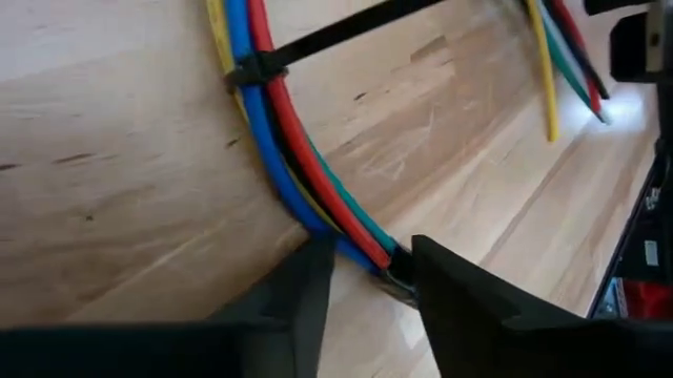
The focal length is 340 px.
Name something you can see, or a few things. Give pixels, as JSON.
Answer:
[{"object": "black zip tie", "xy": [256, 71]}]

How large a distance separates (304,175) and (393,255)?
39 mm

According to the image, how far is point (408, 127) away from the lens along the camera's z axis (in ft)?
0.401

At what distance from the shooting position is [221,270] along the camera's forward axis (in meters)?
0.083

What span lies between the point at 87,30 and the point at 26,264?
0.046 metres

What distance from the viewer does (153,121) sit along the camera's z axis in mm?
73

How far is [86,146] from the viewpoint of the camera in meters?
0.067

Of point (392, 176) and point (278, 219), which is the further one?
point (392, 176)

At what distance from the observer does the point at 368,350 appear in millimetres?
111

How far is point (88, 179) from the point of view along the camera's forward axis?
0.067 m

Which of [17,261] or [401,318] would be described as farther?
[401,318]

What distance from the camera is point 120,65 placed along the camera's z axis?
70 millimetres

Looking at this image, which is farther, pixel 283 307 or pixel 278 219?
pixel 278 219

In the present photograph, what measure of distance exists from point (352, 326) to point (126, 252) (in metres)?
0.068

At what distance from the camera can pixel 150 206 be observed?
0.074m

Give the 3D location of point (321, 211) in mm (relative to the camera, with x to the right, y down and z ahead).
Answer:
(-5, 6, 98)

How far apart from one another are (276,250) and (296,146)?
0.093 feet

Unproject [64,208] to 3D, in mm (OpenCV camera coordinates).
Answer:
(-53, 3, 65)
